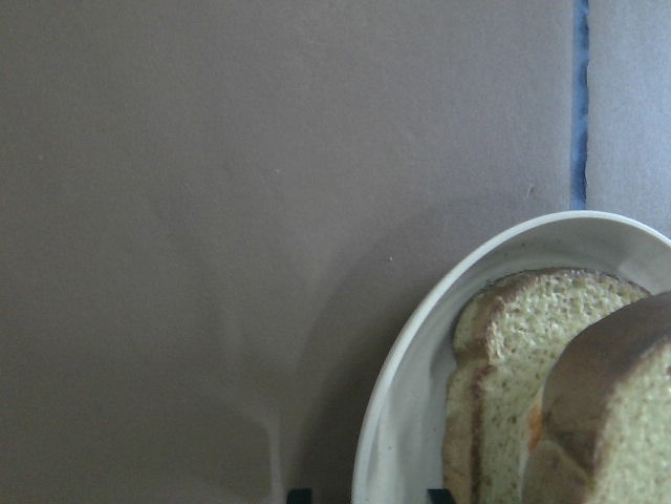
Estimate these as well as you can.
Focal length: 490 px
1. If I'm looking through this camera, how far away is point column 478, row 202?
Around 7.9 inches
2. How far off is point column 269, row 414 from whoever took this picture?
Around 6.5 inches
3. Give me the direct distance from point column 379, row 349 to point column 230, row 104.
Around 4.0 inches
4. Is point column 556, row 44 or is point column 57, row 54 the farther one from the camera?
Point column 556, row 44
